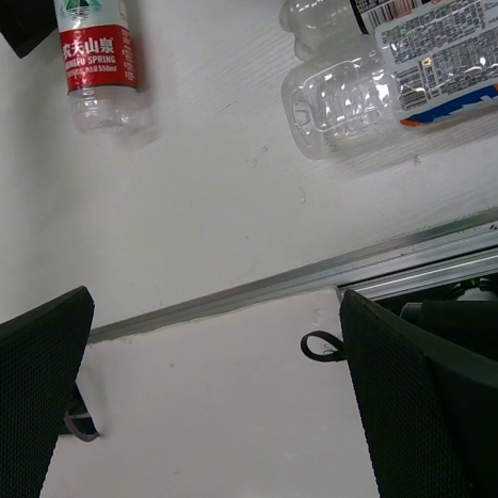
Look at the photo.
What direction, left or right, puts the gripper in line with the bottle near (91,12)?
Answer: left
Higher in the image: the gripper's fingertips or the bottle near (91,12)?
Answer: the bottle near (91,12)
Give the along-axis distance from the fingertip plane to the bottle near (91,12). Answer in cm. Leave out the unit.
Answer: 30.2
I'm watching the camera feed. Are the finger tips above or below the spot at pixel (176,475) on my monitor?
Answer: above
